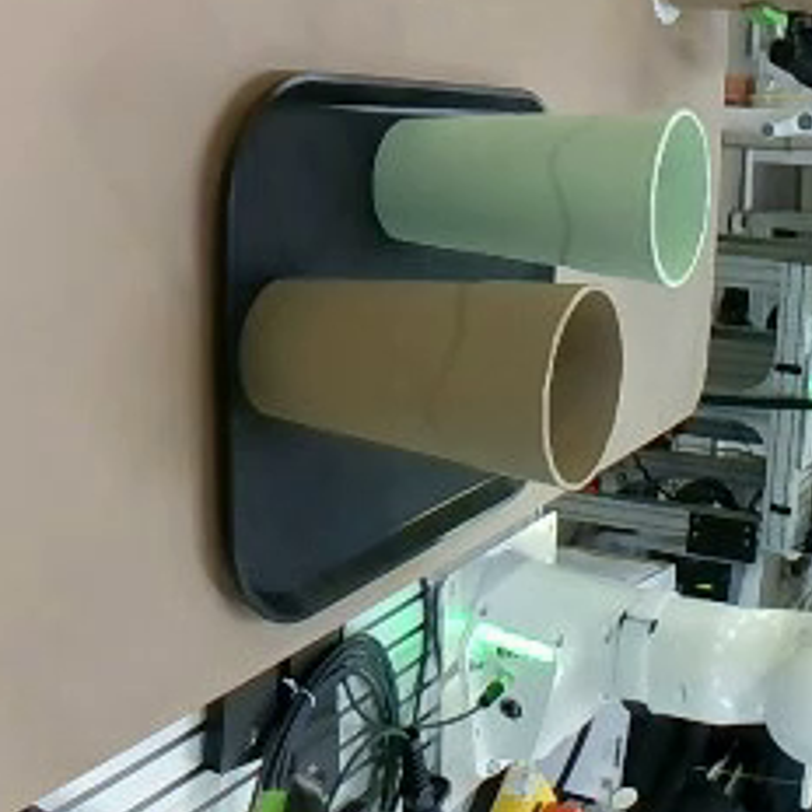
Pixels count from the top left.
### Tell me if the tan cup seen at (477, 376) is wider than 12 centimeters.
1: Yes
2: No
2

### I need the length of the tan cup seen at (477, 376).
1: 16.9 centimeters
2: 33.5 centimeters
3: 66.4 centimeters
1

### The tan cup seen at (477, 376) — depth?
1: 26.3 centimeters
2: 50.1 centimeters
2

